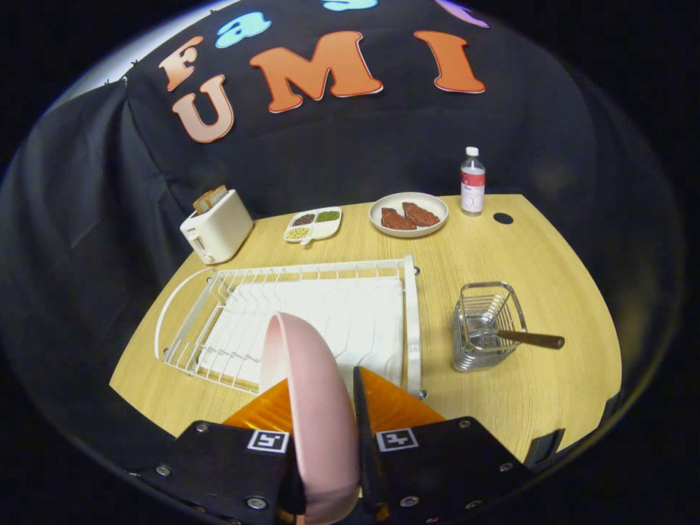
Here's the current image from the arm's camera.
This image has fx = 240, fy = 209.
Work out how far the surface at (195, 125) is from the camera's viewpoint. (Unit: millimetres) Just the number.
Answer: 631
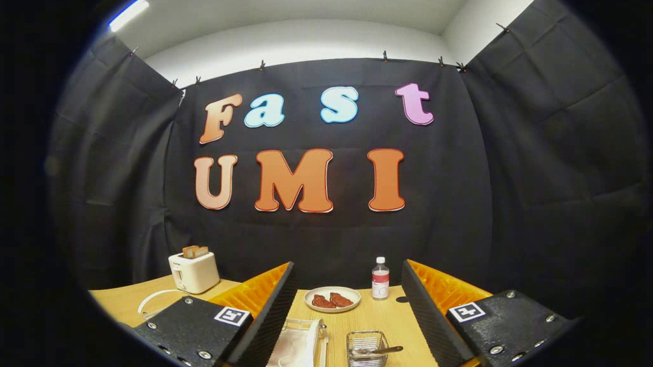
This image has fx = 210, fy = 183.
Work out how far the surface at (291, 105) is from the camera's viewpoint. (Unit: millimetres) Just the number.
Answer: 1030
